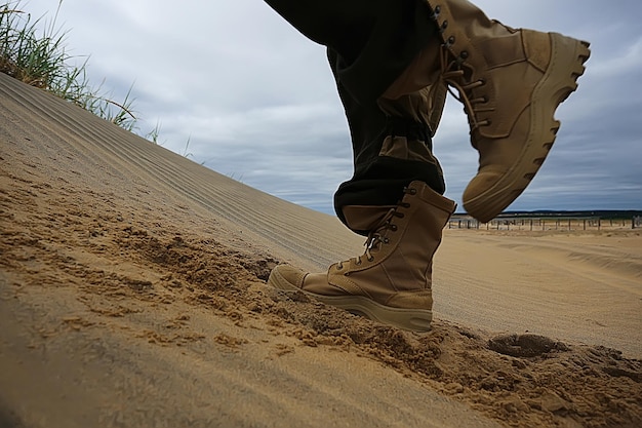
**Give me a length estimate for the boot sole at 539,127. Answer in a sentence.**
My estimate is 29.4 cm.

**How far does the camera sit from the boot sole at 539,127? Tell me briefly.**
Approximately 96.6 cm.

